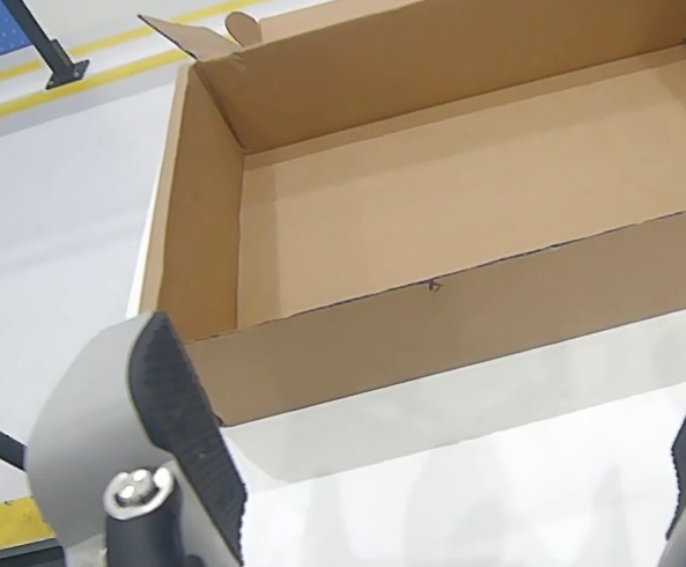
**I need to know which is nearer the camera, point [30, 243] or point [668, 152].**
point [668, 152]

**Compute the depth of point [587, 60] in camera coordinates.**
0.37m

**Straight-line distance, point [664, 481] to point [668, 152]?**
0.20m

